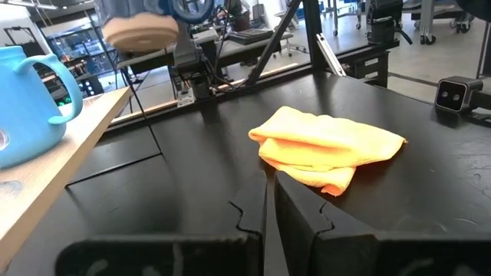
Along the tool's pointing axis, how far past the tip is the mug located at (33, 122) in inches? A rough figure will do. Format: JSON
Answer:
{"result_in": 4}
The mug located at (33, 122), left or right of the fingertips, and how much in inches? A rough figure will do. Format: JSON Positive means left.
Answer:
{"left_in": 8}
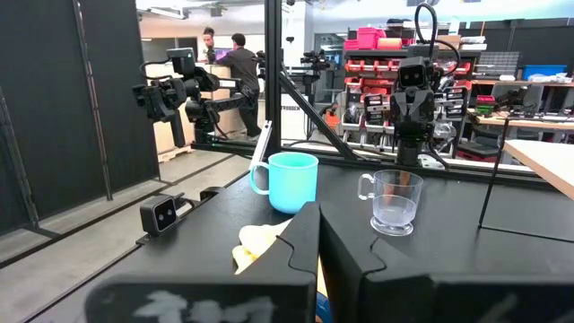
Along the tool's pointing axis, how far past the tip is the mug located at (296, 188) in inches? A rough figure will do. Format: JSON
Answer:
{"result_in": 14}
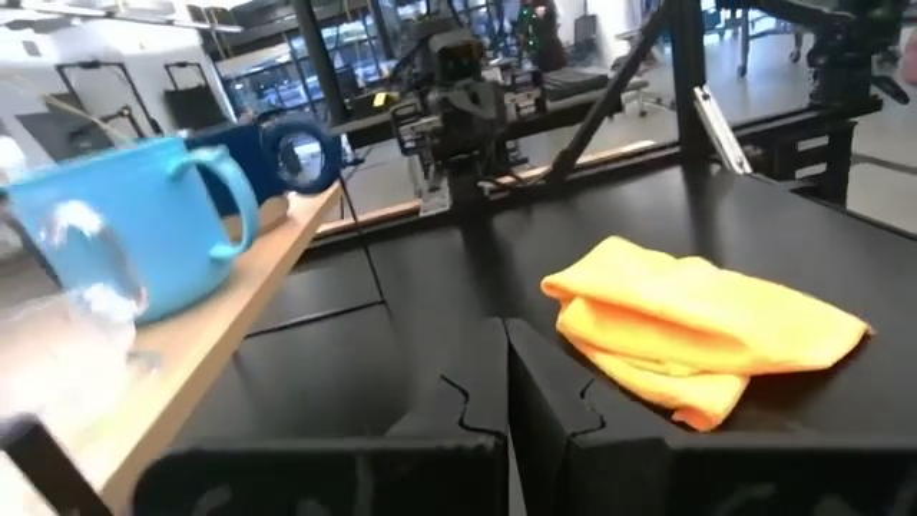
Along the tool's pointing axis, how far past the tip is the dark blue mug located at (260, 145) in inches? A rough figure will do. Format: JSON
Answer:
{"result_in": 11}
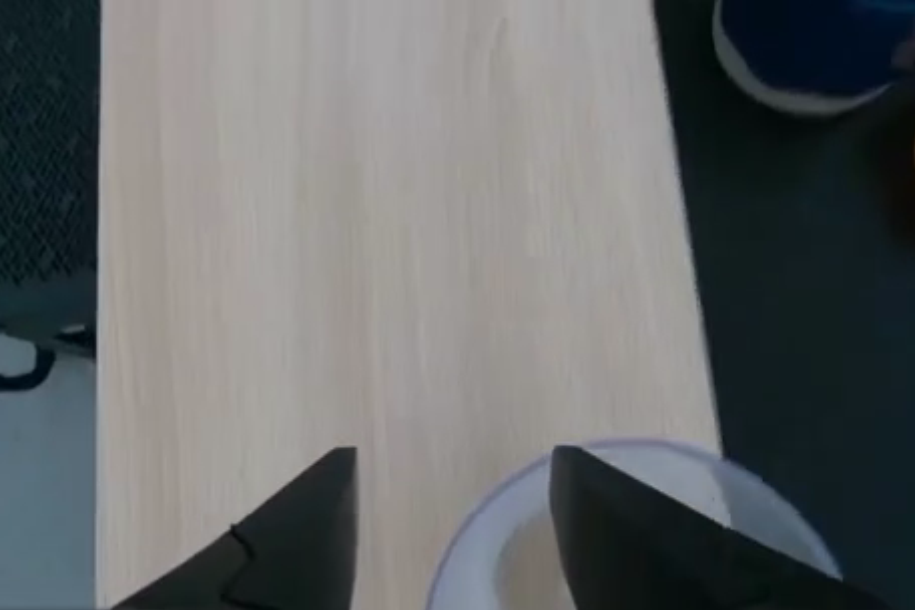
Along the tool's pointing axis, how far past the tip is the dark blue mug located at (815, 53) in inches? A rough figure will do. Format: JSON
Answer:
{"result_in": 10}
